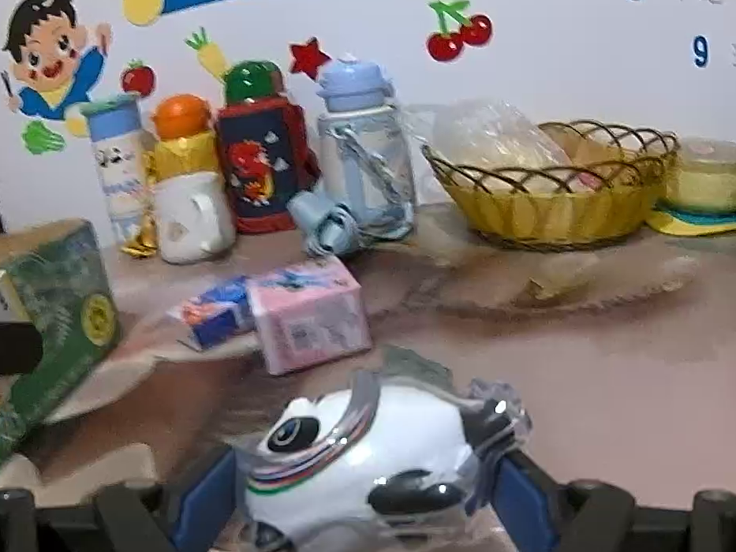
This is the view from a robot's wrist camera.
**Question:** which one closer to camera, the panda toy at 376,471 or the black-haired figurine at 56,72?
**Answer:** the panda toy

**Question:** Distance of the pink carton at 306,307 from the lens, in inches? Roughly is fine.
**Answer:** 14in

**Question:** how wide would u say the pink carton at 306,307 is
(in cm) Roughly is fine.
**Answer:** 6cm

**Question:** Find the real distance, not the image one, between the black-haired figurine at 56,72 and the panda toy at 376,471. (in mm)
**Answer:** 816mm

